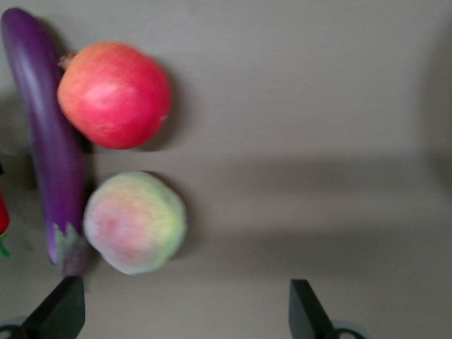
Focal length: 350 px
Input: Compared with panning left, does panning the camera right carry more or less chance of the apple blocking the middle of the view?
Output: less
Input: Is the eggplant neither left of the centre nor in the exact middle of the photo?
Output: no
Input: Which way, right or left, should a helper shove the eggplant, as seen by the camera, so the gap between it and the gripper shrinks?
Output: right
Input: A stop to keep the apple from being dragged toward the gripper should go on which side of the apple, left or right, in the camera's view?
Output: right
